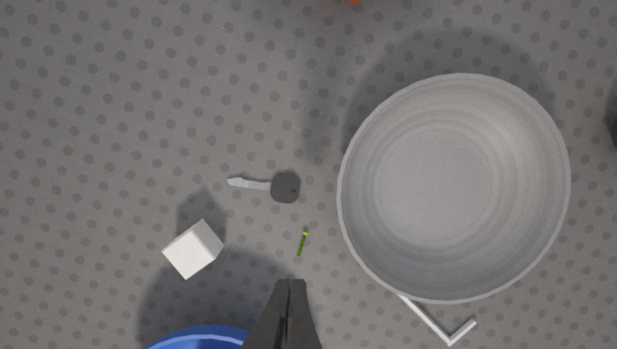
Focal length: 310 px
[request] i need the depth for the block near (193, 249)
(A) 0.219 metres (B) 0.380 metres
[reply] (A) 0.219 metres
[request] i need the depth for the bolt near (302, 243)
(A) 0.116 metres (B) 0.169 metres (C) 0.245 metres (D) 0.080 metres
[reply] (C) 0.245 metres
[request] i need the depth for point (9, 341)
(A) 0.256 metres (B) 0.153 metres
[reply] (A) 0.256 metres
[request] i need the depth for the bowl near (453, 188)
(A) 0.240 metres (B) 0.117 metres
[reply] (A) 0.240 metres
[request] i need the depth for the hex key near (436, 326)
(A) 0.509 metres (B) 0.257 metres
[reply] (B) 0.257 metres
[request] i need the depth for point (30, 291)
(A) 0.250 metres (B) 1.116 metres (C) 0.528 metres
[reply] (A) 0.250 metres
